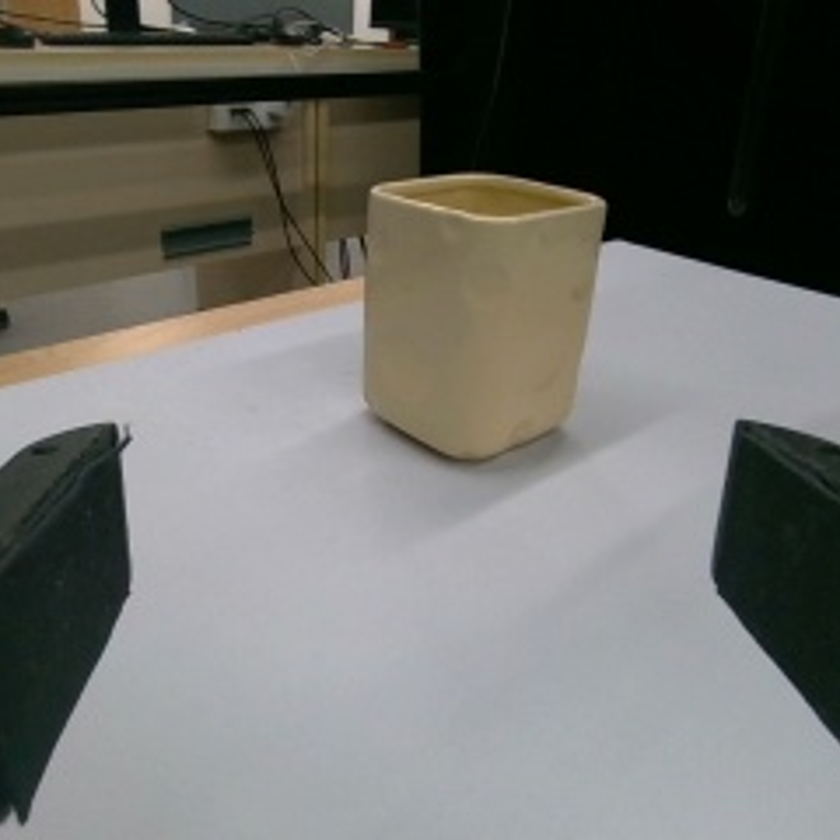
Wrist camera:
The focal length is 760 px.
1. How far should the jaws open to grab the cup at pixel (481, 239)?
roughly 9.6 cm
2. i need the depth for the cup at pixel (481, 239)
roughly 28.5 cm
